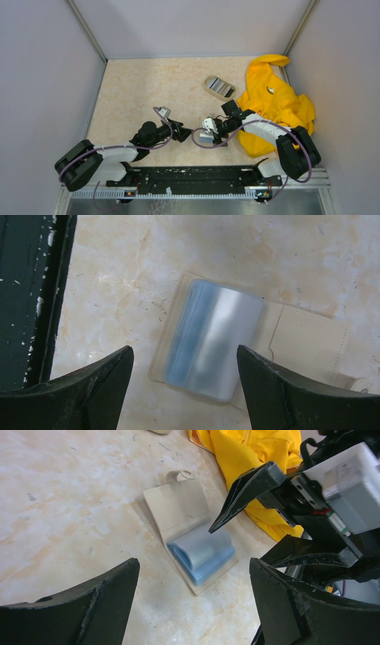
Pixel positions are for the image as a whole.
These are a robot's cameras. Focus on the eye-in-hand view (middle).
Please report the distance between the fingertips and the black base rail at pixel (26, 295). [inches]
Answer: About 6.2 inches.
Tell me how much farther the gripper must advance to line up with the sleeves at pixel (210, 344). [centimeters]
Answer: About 1.8 centimeters.
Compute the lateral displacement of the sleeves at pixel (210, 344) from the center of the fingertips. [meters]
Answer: 0.023 meters right.
